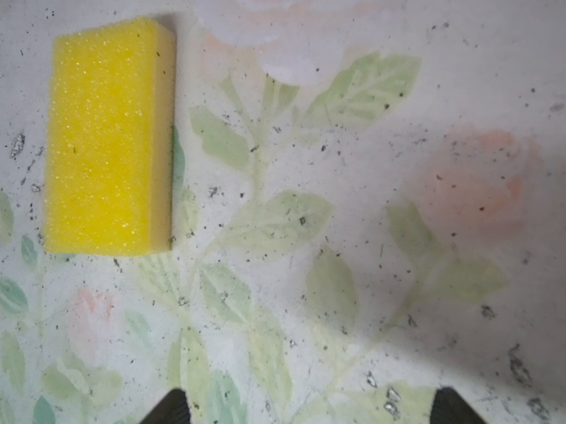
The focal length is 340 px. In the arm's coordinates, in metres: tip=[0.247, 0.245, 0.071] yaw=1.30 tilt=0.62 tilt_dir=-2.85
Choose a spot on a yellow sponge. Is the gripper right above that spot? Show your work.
Yellow sponge: pixel (112, 81)
Where the gripper would land: (355, 339)
Gap right in the image: about -0.123 m
Gap up in the image: about 0.118 m
Image right, in the arm's axes = (cos(yaw), sin(yaw)) = (cos(1.30), sin(1.30)) = (0.267, 0.964)
Image up, in the arm's axes = (-sin(yaw), cos(yaw)) = (-0.964, 0.267)
Move = gap right * image right + gap up * image up = -0.123 * (0.267, 0.964) + 0.118 * (-0.964, 0.267) = (-0.147, -0.087) m
Target = tip + move = (0.247, 0.245) + (-0.147, -0.087) = (0.100, 0.158) m
Length of the move = sqrt((-0.147)^2 + (-0.087)^2) = 0.171 m
Lined up (within 0.02 m)? 0.171 >= 0.02, so no
